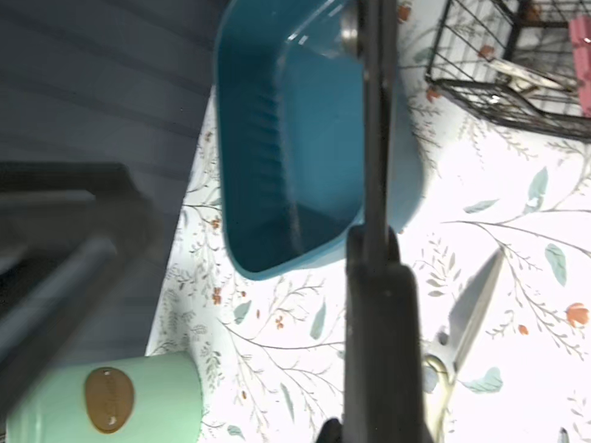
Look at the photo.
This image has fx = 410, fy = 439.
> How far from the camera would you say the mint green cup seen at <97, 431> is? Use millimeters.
399 mm.
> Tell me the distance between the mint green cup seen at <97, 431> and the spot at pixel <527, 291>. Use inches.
14.6 in.
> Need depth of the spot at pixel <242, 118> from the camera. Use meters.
0.390 m.
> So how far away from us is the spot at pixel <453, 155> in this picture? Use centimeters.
25.9 cm.
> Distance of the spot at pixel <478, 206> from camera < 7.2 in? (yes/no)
No.
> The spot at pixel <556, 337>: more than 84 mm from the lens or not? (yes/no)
Yes.
